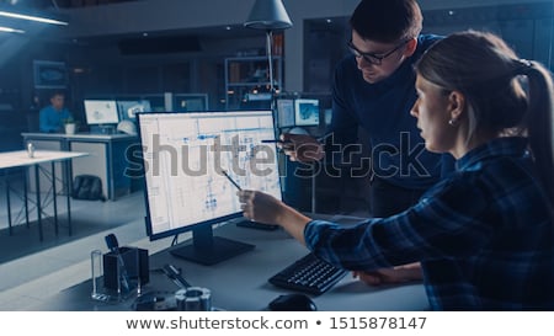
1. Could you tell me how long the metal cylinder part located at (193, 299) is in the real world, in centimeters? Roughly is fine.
approximately 9 cm
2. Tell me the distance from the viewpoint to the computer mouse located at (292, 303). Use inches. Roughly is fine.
approximately 78 in
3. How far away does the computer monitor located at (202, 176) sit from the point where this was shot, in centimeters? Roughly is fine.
approximately 233 cm
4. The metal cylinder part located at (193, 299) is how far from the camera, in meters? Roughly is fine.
approximately 1.93 m
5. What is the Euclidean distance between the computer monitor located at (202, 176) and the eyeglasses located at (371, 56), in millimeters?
approximately 682 mm
